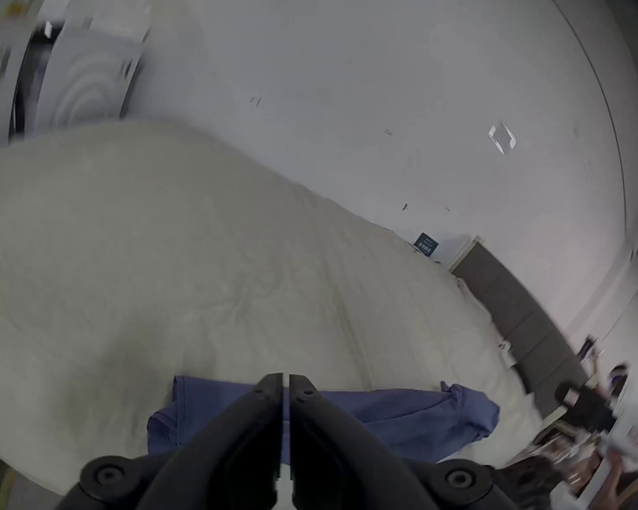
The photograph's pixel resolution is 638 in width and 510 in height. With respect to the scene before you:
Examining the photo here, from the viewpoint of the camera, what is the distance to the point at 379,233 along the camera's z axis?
1.146 m

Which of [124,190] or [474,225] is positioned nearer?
[124,190]

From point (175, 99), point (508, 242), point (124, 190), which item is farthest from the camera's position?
point (508, 242)

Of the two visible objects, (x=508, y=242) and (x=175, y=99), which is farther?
(x=508, y=242)

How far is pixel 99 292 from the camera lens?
182 mm

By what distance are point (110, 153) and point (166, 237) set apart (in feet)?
0.945

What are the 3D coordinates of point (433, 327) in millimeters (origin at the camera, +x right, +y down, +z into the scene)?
(341, 207, 664)

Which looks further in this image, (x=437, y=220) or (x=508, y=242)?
(x=508, y=242)

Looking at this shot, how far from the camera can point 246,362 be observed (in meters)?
0.241

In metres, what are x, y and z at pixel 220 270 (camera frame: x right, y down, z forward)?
(-0.136, 0.021, 0.325)

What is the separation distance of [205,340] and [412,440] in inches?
11.50

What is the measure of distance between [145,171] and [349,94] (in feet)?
3.343

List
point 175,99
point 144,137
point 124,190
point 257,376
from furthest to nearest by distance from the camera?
point 175,99 → point 144,137 → point 124,190 → point 257,376

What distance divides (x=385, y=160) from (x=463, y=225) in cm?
75.0

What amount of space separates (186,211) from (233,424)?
0.395 meters

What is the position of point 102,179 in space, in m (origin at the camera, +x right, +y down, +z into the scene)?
(-0.355, -0.134, 0.294)

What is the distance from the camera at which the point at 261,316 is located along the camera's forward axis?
307 millimetres

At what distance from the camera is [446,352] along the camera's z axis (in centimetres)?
59.9

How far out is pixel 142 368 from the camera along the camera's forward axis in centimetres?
16.4

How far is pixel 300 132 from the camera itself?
111.5 centimetres

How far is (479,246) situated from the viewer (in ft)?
4.855

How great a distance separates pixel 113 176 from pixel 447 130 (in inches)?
58.86

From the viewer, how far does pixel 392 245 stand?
113.0 cm
